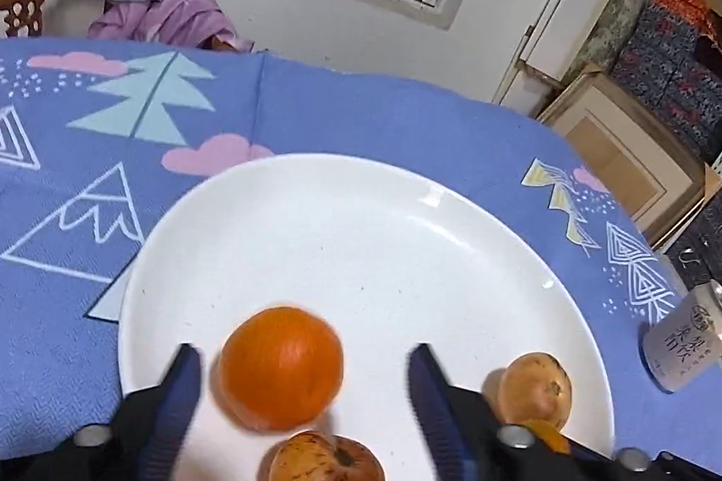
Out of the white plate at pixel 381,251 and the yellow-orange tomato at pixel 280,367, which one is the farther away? The white plate.
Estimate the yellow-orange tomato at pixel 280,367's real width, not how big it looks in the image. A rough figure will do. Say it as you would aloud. Four centimetres.
